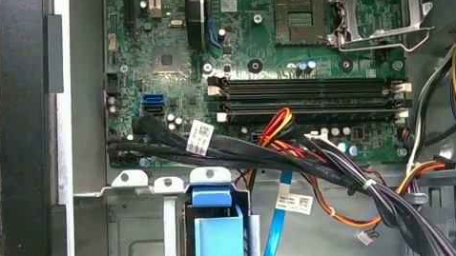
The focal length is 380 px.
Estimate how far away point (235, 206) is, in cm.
16.9
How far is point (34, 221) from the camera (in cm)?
14.4
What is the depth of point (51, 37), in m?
0.15
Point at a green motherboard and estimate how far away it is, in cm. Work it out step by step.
Location: (269, 15)
Endpoints: (106, 56), (404, 56)
Apparent size = 404 - 106 = 298 px
True size ~ 24.3 cm
Depth = focal length * true size / apparent size = 380 * 24.3 / 298 = 31.0 cm
